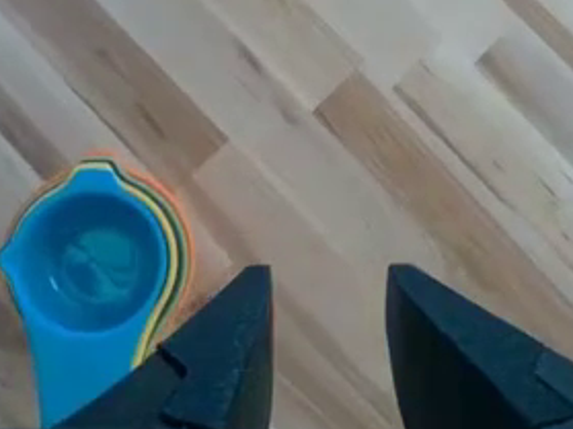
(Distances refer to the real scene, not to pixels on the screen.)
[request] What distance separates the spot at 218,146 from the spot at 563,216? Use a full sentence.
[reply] The distance from the spot at 218,146 to the spot at 563,216 is 200mm.
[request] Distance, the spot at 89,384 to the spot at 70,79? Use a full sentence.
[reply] In the real scene, the spot at 89,384 and the spot at 70,79 are separated by 169mm, point to point.
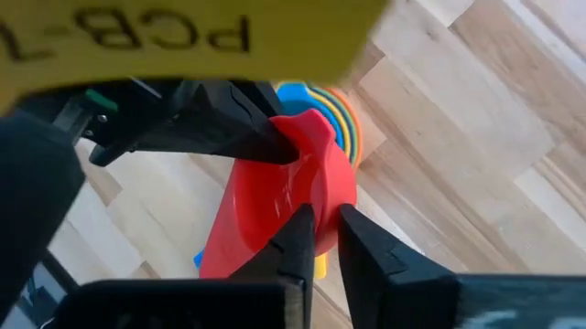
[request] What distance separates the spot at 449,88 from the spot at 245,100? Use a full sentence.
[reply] The distance from the spot at 449,88 to the spot at 245,100 is 180mm.
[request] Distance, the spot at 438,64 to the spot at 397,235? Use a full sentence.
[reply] In the real scene, the spot at 438,64 and the spot at 397,235 are separated by 142mm, point to point.
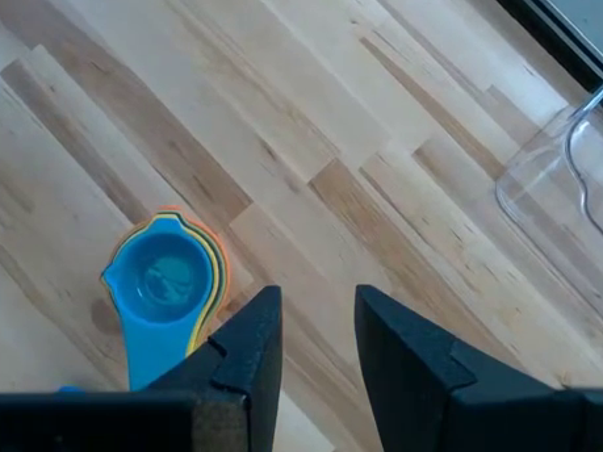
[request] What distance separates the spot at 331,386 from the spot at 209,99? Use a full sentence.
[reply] The distance from the spot at 331,386 to the spot at 209,99 is 268mm.
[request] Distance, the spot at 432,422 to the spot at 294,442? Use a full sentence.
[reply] In the real scene, the spot at 432,422 and the spot at 294,442 are separated by 311mm, point to point.
